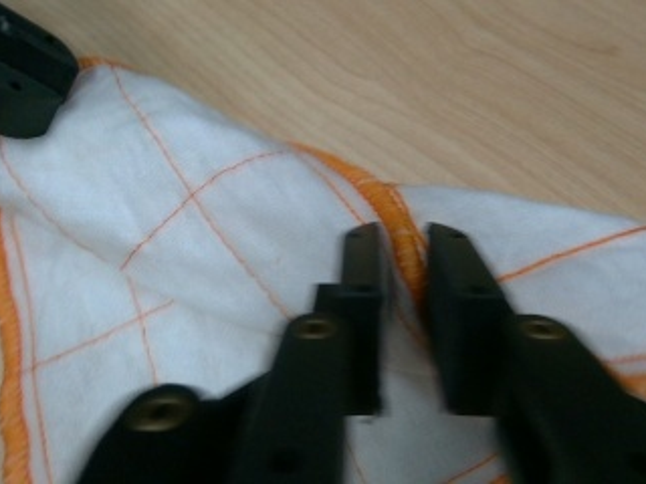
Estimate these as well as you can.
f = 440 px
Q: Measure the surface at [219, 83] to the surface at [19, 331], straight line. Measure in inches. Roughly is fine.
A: 5 in
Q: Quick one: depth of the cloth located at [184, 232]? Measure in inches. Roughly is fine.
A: 5 in
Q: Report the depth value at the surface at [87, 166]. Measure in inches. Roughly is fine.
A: 5 in
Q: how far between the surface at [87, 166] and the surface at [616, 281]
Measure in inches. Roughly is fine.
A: 6 in
